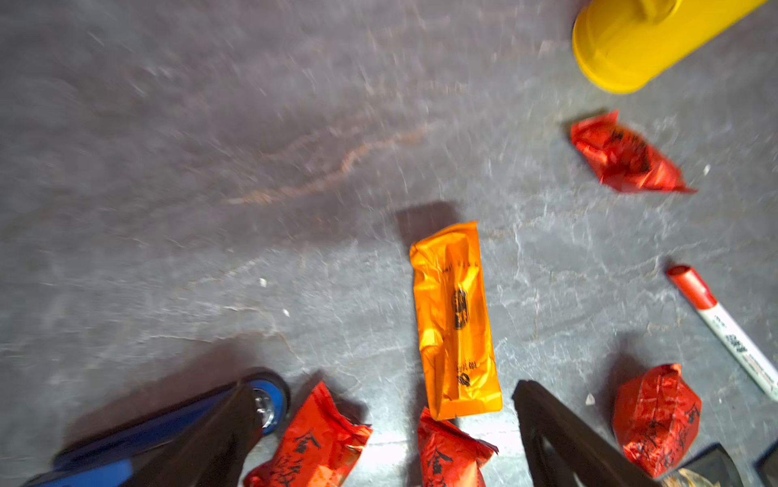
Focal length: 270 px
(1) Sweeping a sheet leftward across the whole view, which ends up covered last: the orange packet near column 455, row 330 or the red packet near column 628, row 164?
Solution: the orange packet
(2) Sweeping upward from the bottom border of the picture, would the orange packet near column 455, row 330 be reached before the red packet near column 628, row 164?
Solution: yes
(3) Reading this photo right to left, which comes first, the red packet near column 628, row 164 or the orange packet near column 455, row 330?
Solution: the red packet
